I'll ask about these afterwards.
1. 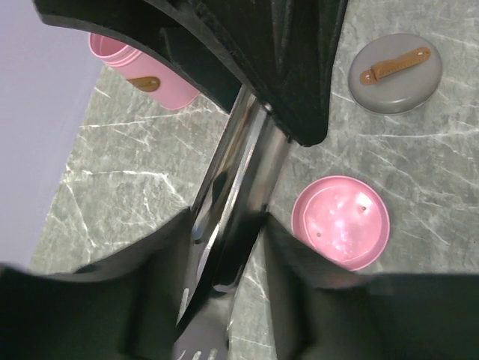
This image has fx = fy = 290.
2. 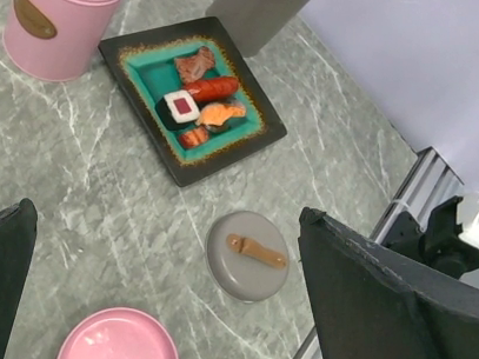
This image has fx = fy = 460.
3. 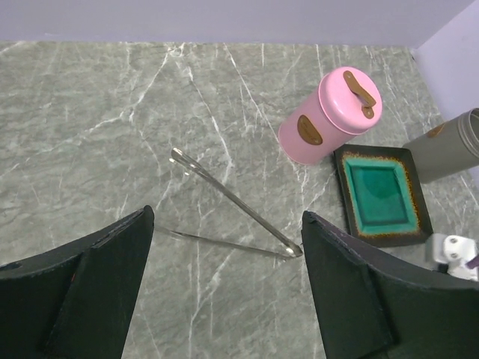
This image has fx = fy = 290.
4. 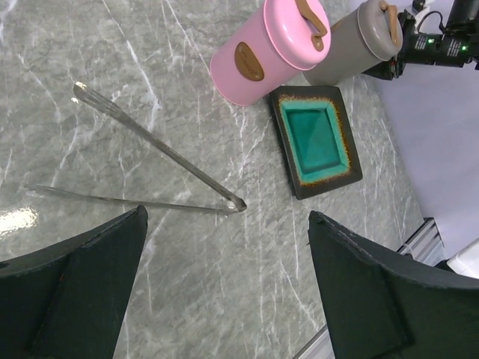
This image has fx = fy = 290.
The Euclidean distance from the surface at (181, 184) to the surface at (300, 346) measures 13in.
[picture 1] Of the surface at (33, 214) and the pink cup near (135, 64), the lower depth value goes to the pink cup near (135, 64).
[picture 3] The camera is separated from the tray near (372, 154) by 24in.
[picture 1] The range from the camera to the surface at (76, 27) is 5in.
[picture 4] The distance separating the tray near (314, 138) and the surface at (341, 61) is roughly 6in.
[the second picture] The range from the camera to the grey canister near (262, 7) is 25in.
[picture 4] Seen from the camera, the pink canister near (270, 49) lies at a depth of 15in.
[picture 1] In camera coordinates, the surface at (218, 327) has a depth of 5in.
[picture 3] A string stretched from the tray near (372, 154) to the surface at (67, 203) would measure 22in.
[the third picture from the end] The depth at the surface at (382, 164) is 32in.
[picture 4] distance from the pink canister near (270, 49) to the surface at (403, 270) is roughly 14in
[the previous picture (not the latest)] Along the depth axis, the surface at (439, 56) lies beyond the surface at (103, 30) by 12in.
